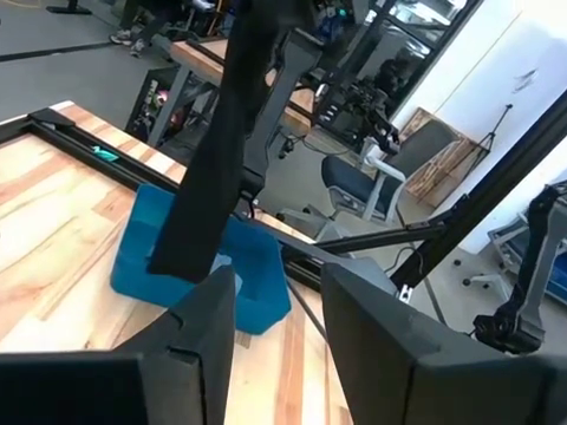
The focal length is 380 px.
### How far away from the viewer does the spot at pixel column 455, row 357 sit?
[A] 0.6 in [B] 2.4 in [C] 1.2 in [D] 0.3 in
[B]

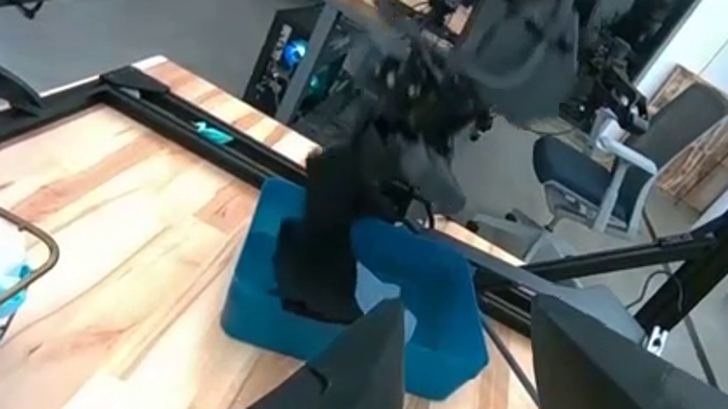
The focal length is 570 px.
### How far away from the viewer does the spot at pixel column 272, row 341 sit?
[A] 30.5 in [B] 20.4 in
[B]

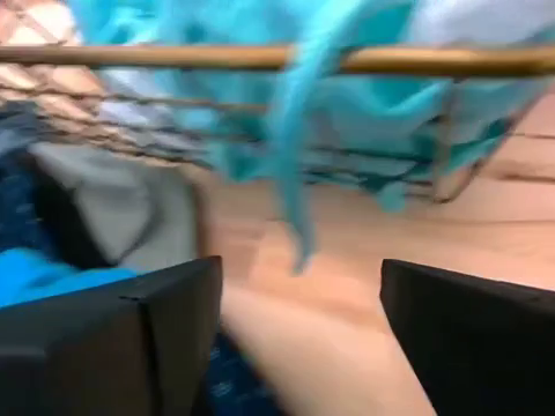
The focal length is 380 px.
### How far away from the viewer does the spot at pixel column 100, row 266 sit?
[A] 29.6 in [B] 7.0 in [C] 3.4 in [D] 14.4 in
[B]

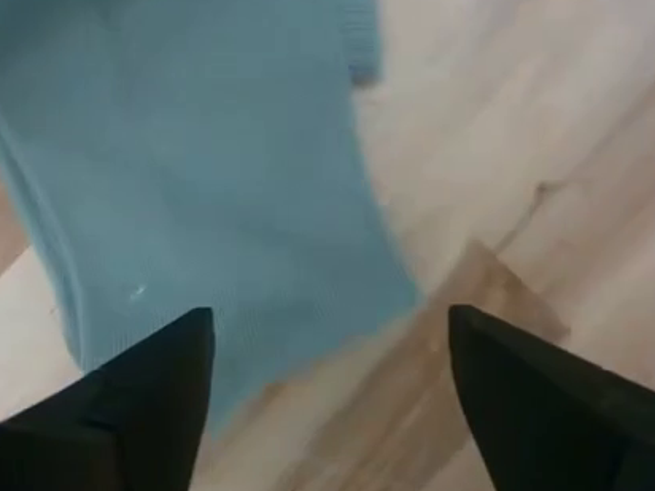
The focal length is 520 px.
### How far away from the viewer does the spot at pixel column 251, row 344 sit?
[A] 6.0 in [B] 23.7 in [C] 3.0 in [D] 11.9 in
[A]

